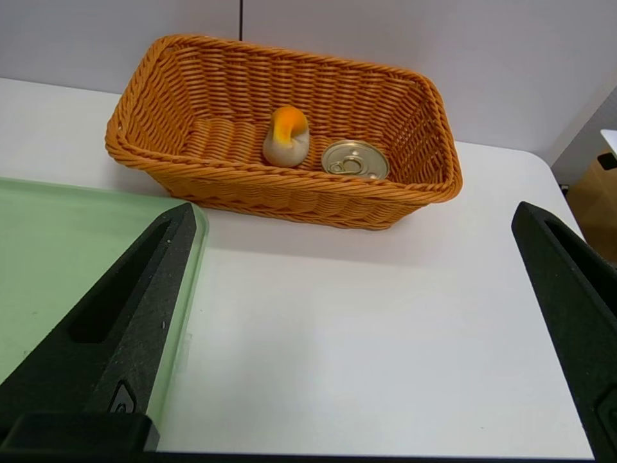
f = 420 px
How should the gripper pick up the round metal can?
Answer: Grip it gently by its opposite sides and lift it straight up, keeping clear of the pull tab.
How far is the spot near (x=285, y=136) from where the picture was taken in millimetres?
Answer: 414 millimeters.
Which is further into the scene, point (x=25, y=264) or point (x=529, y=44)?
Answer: Point (x=529, y=44).
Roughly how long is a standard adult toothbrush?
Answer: A standard adult toothbrush is roughly 19 centimetres long.
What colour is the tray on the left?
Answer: Light green
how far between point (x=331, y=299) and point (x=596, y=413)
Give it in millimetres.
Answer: 284 millimeters.
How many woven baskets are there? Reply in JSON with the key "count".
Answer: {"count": 1}
